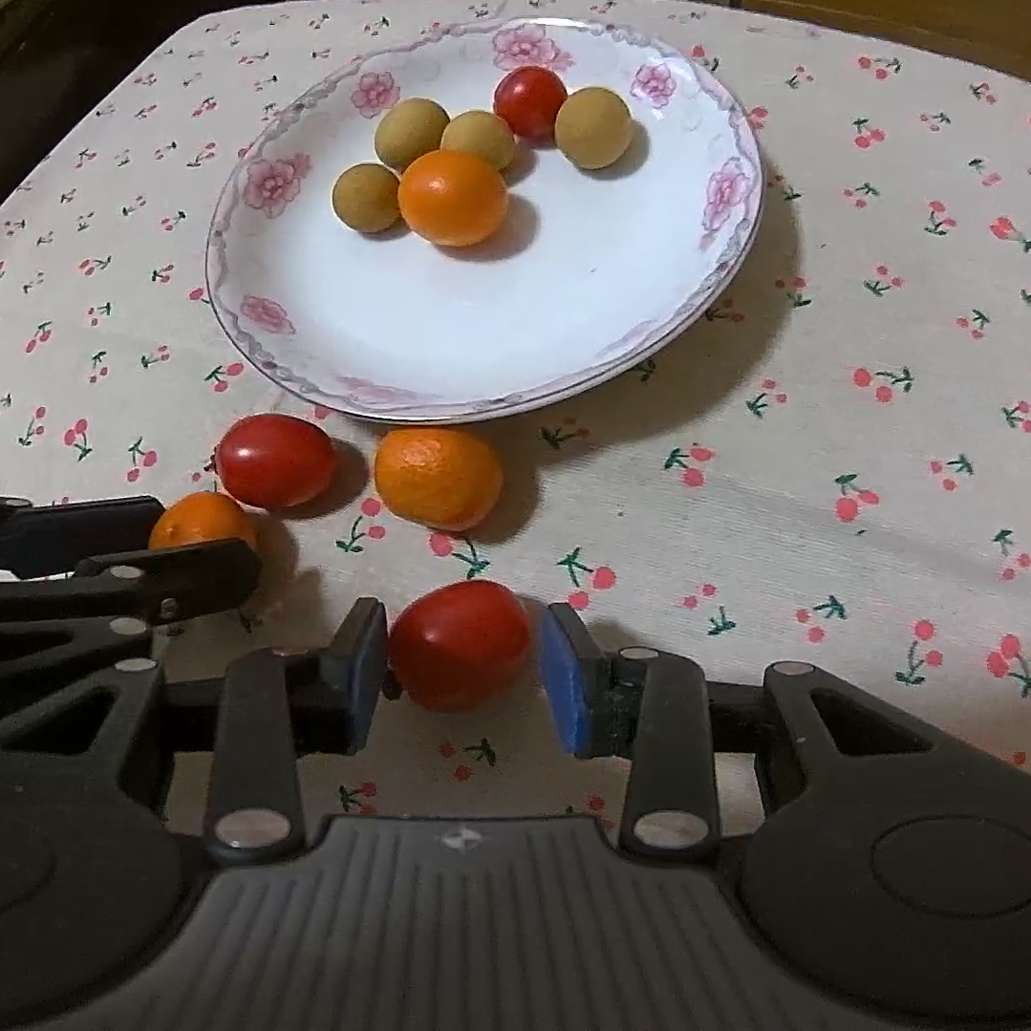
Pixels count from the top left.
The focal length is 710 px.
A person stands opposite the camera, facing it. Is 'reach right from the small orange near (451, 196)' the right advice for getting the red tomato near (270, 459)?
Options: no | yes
yes
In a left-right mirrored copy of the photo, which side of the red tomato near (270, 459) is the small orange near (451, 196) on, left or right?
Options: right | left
left
